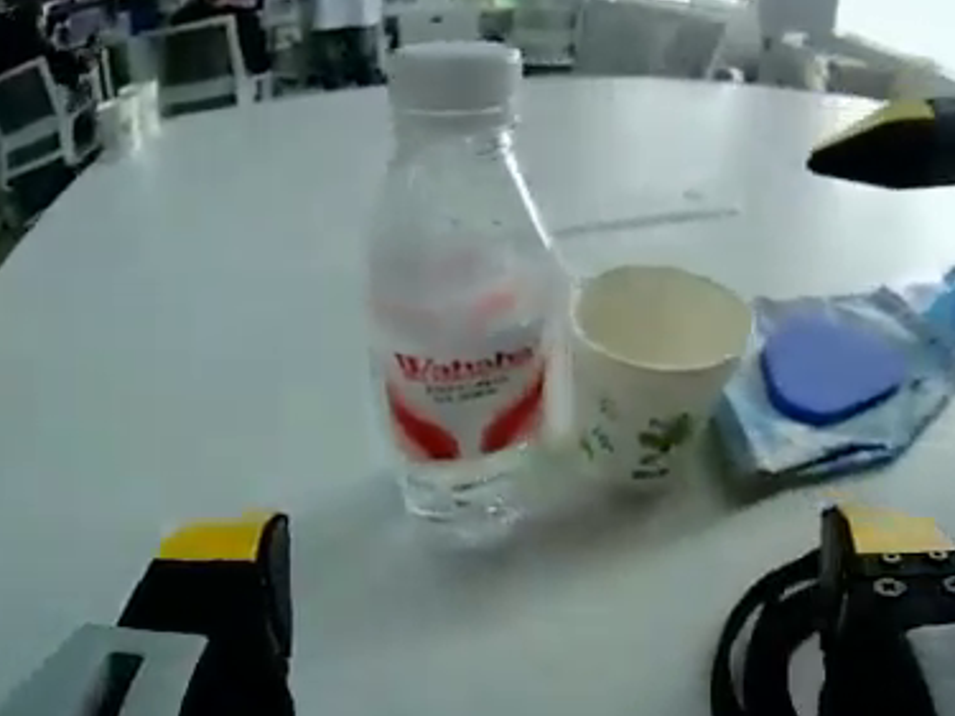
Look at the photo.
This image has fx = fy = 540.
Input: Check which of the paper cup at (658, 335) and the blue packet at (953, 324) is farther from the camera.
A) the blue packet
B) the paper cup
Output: A
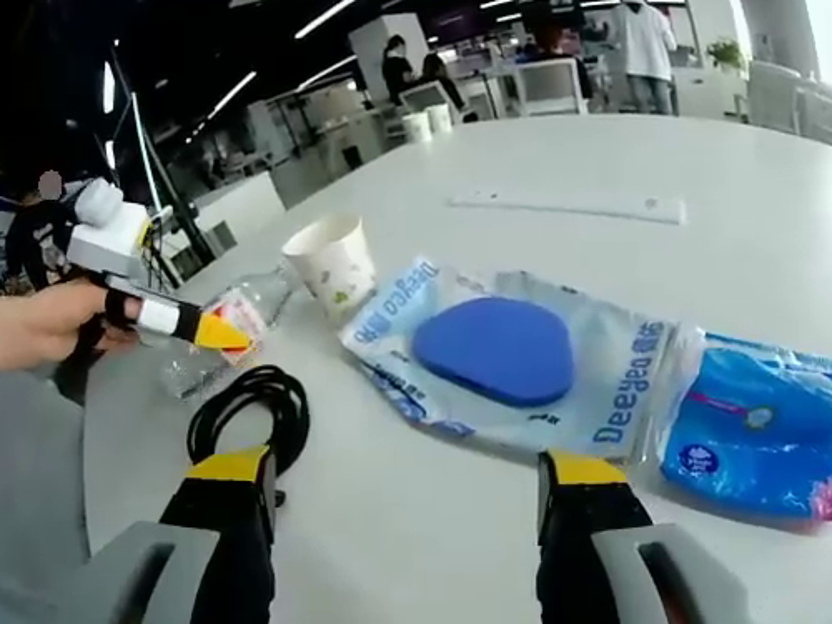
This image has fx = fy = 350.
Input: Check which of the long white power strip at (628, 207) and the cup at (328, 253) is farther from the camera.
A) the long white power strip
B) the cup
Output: A
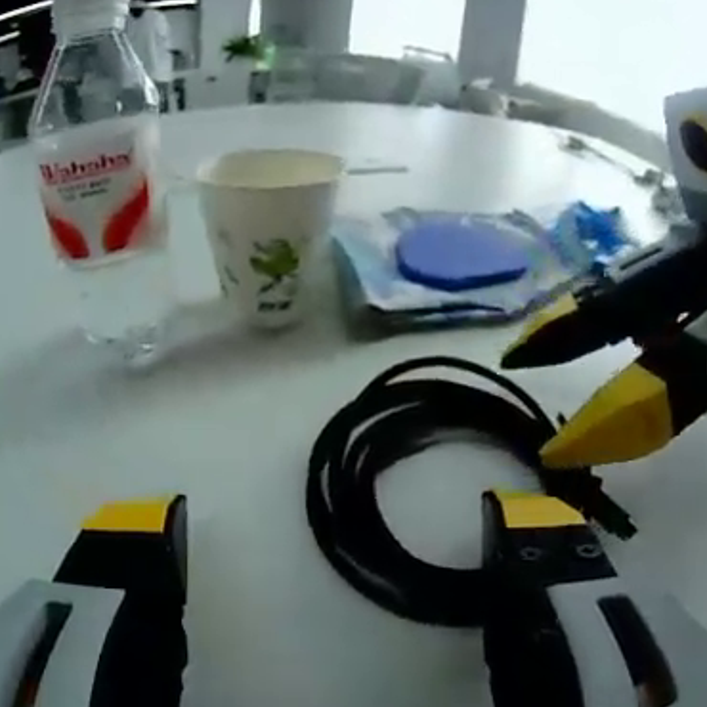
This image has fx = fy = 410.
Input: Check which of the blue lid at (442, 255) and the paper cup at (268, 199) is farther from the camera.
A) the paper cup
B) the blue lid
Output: B
